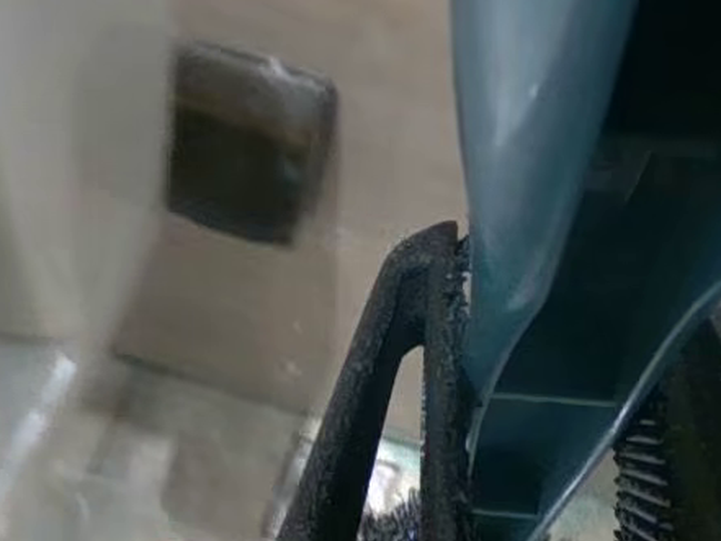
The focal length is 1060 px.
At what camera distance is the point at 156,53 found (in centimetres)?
51.3

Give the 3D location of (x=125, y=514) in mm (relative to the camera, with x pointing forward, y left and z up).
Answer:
(931, 206, -214)

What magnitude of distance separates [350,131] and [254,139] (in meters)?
0.062

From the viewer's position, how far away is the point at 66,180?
43.8 cm

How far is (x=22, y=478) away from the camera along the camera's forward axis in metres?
0.483

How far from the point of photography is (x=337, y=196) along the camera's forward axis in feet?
2.393

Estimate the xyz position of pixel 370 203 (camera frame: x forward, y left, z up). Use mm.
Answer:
(726, -8, 45)

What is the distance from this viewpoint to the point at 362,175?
704 millimetres

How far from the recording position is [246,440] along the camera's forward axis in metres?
0.980

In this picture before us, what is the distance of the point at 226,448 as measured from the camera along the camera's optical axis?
0.974 metres

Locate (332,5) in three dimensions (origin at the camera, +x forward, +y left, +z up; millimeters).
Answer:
(603, 15, 148)

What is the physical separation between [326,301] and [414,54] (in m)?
0.267

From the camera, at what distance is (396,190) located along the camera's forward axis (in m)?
0.707

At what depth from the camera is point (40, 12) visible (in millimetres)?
362
